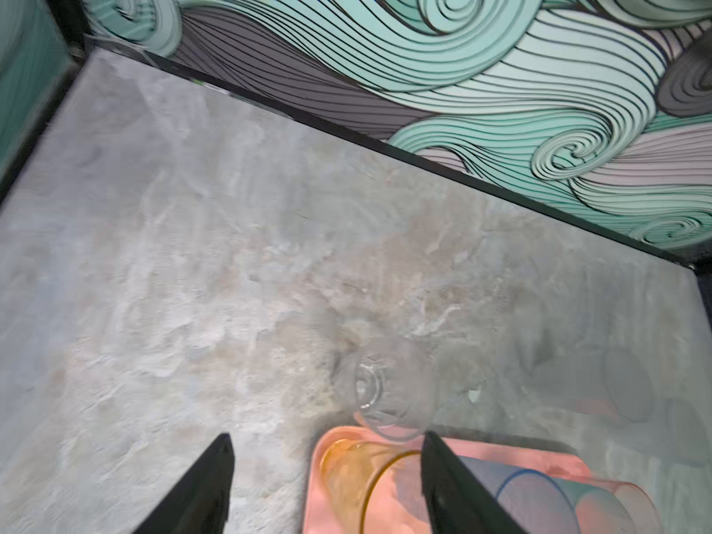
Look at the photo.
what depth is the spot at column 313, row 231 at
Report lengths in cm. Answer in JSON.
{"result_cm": 39.1}
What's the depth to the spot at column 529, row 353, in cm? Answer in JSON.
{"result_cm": 46.4}
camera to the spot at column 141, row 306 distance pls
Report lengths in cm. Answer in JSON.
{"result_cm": 29.0}
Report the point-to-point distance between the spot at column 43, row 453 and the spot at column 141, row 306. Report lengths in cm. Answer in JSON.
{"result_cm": 13.5}
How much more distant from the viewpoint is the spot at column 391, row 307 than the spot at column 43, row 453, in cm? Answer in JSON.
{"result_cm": 17.1}
